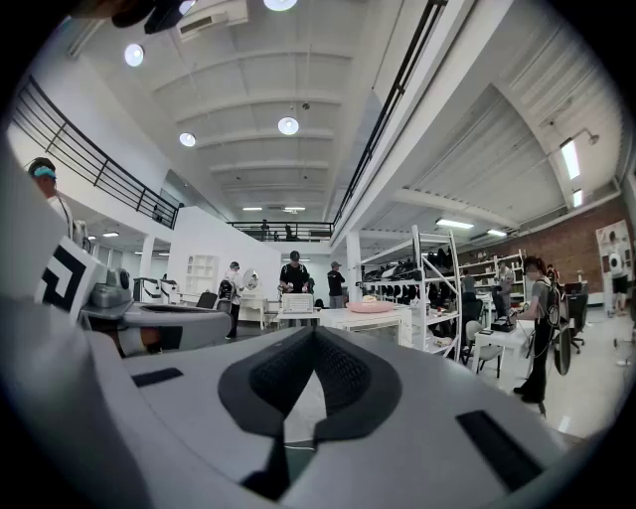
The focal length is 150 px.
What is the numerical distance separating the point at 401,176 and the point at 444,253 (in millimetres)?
1093

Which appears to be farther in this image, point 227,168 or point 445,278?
point 227,168

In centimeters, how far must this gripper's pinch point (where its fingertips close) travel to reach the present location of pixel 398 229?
439.5

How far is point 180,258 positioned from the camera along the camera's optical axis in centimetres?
372.8

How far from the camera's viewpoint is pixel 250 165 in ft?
17.470

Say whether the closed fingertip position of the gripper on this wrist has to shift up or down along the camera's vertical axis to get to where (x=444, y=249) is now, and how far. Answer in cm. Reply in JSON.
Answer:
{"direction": "up", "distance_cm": 11.6}

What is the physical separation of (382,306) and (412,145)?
1.484 m

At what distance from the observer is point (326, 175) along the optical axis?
610.5cm

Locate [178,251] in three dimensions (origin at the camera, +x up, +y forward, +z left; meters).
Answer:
(0.091, 3.779, 4.437)

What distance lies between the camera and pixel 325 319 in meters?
0.703

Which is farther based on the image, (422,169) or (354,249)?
(354,249)

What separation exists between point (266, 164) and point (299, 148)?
1.507 metres

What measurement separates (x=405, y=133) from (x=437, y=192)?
4.997 ft

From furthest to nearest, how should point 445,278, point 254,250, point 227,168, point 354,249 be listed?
point 227,168 → point 254,250 → point 354,249 → point 445,278

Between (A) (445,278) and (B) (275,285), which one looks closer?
(A) (445,278)

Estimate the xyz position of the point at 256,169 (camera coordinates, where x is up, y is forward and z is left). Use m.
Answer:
(3.577, 5.610, 2.548)

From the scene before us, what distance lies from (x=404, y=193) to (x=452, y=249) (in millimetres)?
1170

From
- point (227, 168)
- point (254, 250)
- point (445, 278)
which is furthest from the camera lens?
point (227, 168)

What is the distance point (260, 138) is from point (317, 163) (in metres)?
2.336

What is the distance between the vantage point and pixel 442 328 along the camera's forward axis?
2.148 m

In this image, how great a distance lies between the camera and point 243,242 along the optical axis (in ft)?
13.858

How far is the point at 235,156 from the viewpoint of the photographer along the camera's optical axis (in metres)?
4.842

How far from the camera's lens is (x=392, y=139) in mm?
1296

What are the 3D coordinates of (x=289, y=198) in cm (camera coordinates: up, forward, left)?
(297.8, 768.1, 146.8)

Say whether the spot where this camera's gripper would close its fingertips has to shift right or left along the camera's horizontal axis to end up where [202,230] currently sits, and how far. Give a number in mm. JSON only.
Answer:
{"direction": "left", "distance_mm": 3665}

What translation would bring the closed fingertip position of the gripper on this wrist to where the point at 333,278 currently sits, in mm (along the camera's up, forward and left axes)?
(-572, 3577, -414)

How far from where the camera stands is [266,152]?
15.946 ft
